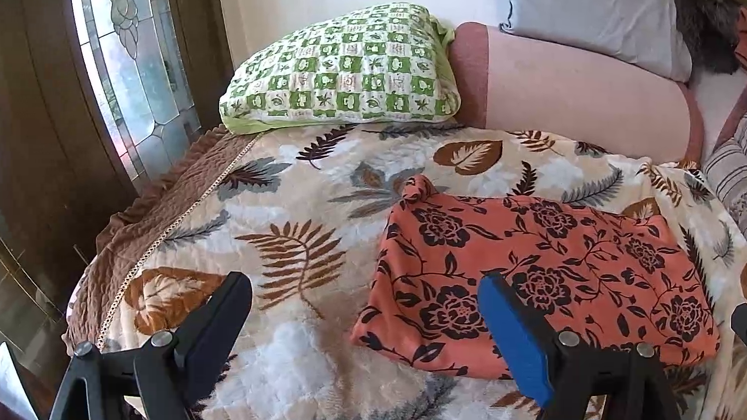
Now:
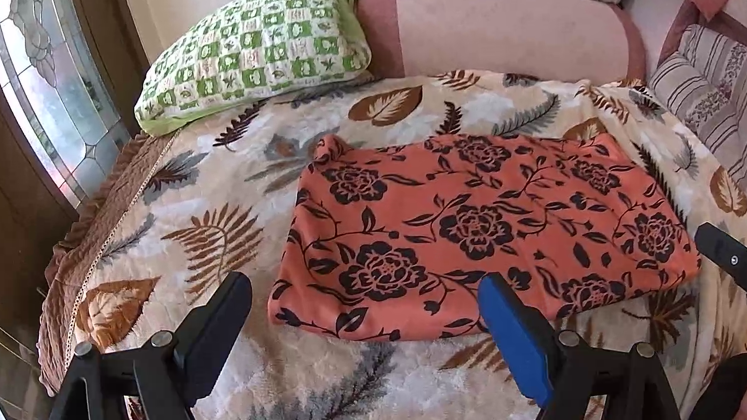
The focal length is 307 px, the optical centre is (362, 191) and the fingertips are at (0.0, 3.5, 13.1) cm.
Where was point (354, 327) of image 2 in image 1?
[429, 359]
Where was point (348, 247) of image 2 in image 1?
[431, 286]
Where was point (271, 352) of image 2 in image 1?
[343, 369]
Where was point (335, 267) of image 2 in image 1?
[417, 302]
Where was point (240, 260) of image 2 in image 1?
[322, 278]
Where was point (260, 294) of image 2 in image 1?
[340, 314]
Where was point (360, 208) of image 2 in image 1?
[444, 252]
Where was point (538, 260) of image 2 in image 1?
[588, 324]
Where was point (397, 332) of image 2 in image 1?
[465, 368]
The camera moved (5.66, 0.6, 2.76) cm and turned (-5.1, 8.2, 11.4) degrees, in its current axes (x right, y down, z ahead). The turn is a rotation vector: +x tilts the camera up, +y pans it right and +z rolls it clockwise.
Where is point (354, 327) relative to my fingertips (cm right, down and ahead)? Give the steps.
Match in image 1: (429, 359)
Lens distortion: too large to triangulate
Estimated depth ≈ 22.8 cm
Right of the camera ≈ -0.6 cm
Down from the camera ≈ 10.8 cm
From the fingertips = (right, down, depth) - fingertips = (-0.6, 10.8, 22.8) - (0.0, 3.5, 13.1) = (-0.6, 7.3, 9.7) cm
Would closing now pinch that exact spot? no
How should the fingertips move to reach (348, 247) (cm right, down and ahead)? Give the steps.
Match in image 1: (431, 286)
Lens distortion: too large to triangulate
Estimated depth ≈ 29.4 cm
Right of the camera = (x - centre x) × depth / focal length = (348 - 362) × 29.4 / 307 = -1.3 cm
Down from the camera = (y - centre y) × depth / focal length = (247 - 191) × 29.4 / 307 = 5.4 cm
From the fingertips = (right, down, depth) - fingertips = (-1.3, 5.4, 29.4) - (0.0, 3.5, 13.1) = (-1.3, 1.9, 16.3) cm
Would closing now pinch that exact spot? no
